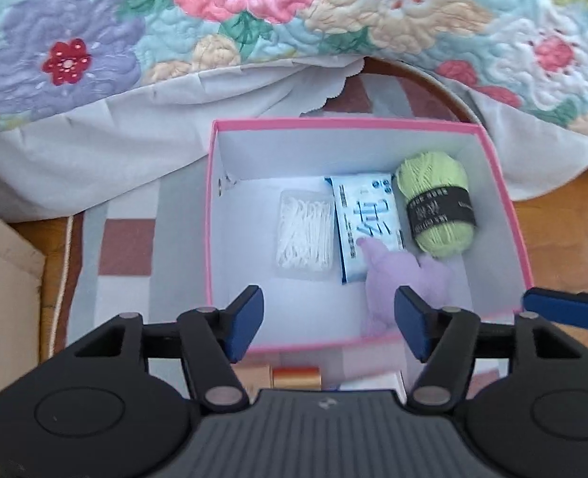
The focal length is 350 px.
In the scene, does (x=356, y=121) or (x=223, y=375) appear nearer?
(x=223, y=375)

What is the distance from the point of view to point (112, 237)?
14.72 inches

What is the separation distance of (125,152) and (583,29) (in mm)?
471

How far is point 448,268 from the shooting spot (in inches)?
14.52

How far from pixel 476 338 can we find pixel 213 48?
13.37 inches

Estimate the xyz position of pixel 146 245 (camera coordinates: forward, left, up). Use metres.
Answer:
(0.374, 0.166, -0.010)

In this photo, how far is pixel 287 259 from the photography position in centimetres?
35.7

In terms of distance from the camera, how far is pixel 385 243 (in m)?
0.372

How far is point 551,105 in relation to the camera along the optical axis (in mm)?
284

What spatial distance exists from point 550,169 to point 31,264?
25.43 inches

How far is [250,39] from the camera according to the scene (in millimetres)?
308

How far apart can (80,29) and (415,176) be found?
0.365 m

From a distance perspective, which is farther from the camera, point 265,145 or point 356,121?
point 265,145

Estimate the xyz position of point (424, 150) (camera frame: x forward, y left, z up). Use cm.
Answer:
(36.8, -14.6, 9.9)

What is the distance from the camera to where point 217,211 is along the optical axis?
1.061ft

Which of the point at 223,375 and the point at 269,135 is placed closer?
the point at 223,375

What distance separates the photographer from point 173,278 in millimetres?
365

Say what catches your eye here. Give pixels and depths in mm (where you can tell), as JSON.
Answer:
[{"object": "pink-rimmed white box", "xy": [504, 202], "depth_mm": 312}, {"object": "blue-and-white wipes pack", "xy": [364, 221], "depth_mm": 382}, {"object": "black band", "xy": [438, 207]}, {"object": "gold-capped tube", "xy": [296, 377], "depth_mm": 315}, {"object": "lilac soft toy", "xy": [397, 278]}, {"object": "checked mat", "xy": [125, 244], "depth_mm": 372}]
